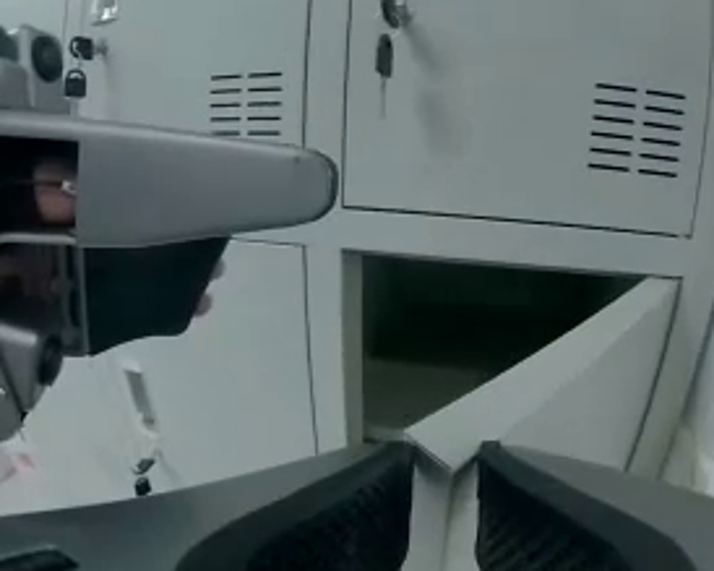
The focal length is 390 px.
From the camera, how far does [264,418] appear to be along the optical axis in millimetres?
384

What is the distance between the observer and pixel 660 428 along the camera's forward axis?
0.265 metres

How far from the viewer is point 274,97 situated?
0.278 metres

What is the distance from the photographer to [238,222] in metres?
0.116

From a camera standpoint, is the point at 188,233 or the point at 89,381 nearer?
the point at 188,233

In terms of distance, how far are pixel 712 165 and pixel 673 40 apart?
0.092 metres

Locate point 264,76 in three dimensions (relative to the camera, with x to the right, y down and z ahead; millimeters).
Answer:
(-75, -154, 276)

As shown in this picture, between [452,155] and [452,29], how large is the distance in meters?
0.086

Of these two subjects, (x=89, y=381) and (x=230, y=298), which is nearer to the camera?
(x=230, y=298)

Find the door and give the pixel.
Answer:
(566, 366)

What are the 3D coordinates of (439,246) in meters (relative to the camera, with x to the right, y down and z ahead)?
(0.058, -0.028, 0.274)

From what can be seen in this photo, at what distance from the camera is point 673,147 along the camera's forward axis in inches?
7.81

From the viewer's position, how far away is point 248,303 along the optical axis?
344 millimetres

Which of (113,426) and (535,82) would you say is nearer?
(535,82)

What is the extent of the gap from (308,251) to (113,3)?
0.996 ft

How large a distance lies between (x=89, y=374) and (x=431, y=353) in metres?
0.444

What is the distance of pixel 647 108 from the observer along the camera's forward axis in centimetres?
19.7

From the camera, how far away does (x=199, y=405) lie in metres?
0.410
